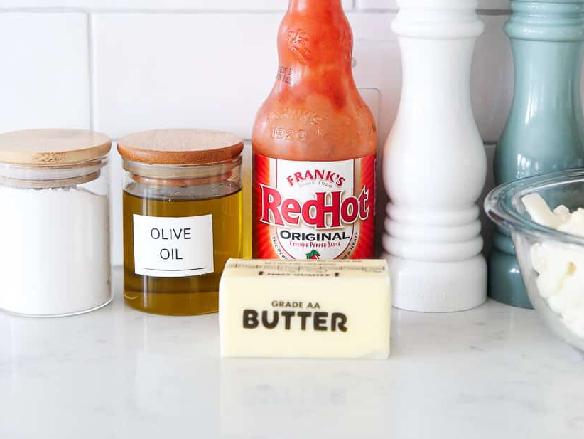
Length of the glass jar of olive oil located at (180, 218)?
0.093m.

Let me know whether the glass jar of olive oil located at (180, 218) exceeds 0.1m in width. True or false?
False.

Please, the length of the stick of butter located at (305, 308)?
0.081m.

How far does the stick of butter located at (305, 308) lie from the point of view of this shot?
0.676m.

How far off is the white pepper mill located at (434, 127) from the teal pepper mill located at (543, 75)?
0.065m.

